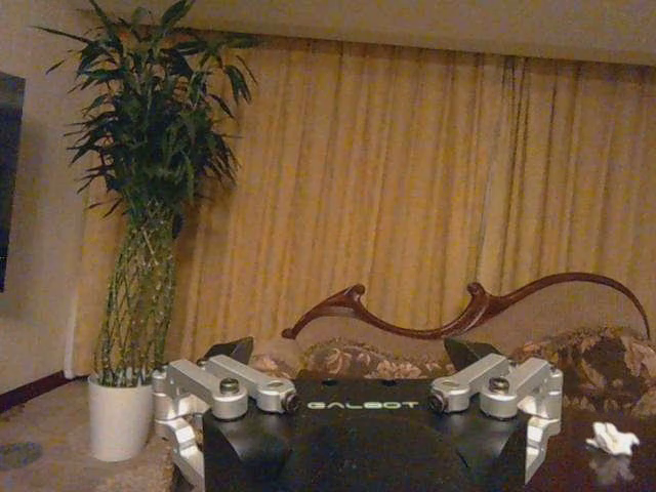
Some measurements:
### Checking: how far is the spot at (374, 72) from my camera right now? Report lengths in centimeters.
approximately 245.1 cm

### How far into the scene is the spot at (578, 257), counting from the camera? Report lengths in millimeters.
approximately 2371 mm

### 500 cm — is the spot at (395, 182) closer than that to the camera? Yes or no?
yes

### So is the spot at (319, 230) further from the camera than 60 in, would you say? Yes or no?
yes

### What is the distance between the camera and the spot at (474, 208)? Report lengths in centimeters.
approximately 239.0 cm

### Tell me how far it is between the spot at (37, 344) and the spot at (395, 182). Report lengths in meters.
approximately 2.292 m

